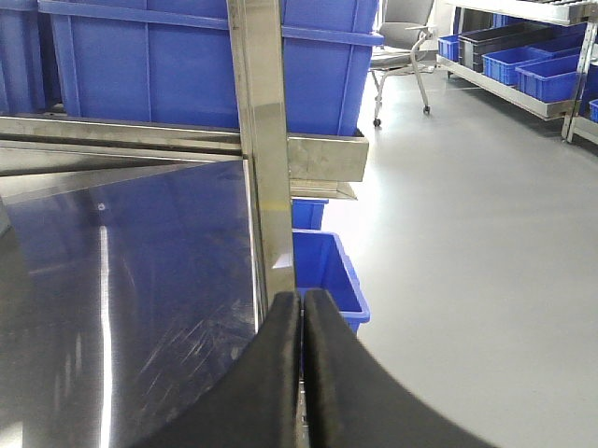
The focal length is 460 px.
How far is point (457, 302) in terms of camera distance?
5.060ft

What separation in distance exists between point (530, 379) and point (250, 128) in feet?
3.555

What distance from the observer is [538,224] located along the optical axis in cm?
198.0

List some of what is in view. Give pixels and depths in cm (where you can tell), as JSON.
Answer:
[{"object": "office chair", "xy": [401, 47]}, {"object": "table", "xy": [177, 252], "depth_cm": 43.2}]

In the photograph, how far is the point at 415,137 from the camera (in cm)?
301.4

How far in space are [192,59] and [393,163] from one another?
2085 millimetres

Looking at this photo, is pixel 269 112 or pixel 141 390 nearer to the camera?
pixel 141 390

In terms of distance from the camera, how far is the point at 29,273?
40.0 centimetres

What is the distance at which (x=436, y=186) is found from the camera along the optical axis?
234.9 cm

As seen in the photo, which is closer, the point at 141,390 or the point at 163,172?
the point at 141,390

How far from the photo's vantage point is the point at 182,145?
675mm

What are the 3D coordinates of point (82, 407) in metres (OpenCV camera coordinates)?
(-0.129, 0.118, 0.278)

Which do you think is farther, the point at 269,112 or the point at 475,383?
the point at 475,383

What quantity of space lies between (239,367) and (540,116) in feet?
10.790

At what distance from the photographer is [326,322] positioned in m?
0.097

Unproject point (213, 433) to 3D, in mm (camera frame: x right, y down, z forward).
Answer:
(-11, 29, 61)

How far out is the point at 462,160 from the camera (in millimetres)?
2649

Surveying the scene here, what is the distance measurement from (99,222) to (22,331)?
0.168m
